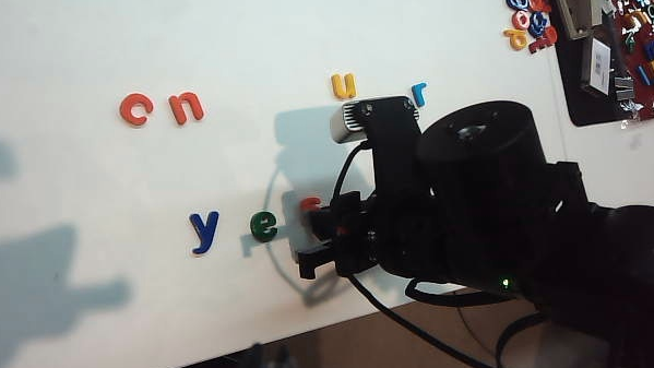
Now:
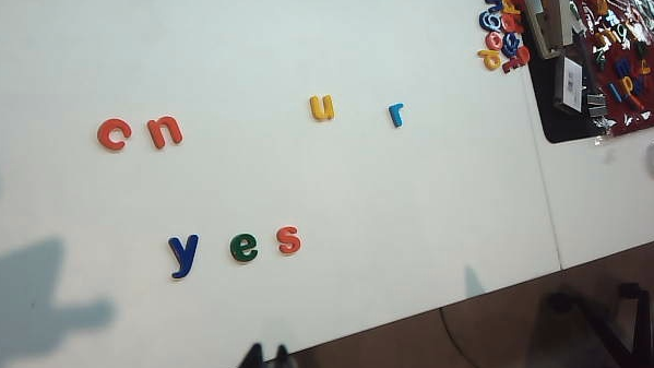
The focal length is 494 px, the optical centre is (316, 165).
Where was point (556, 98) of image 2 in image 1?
[582, 81]
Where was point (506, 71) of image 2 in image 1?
[532, 51]
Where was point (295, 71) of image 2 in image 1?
[317, 48]
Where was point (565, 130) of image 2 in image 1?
[590, 113]
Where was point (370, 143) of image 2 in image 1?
hidden
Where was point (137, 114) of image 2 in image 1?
[158, 89]
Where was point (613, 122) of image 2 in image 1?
[640, 106]
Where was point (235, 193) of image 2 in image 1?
[255, 171]
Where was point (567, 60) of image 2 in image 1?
[595, 41]
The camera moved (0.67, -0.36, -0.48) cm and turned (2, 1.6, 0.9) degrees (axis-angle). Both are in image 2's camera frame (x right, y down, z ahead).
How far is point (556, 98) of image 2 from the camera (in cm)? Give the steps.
Same point in image 1: (582, 81)
Lens distortion: small
With the camera's turn undone = (582, 81) rotated by (-2, -1.6, -0.9) degrees = (562, 96)
Shift in x = 562 - 556 = 6 px, too small to triangulate
Depth: about 66.3 cm
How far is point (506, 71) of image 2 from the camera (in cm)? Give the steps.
Same point in image 1: (532, 51)
Lens distortion: small
With the camera's turn undone = (532, 51) rotated by (-2, -1.6, -0.9) degrees = (513, 67)
Shift in x = 513 - 506 = 7 px, too small to triangulate
Depth: about 63.6 cm
